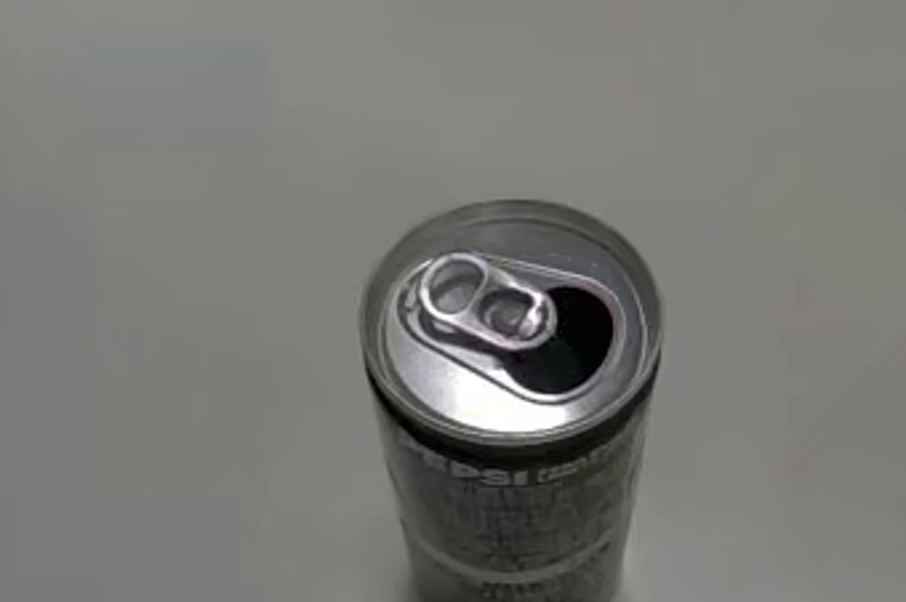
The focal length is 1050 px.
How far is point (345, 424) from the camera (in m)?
0.272
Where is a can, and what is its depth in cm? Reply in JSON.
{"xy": [512, 387], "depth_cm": 16.9}
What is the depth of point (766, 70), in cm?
37.0
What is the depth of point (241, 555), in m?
0.250
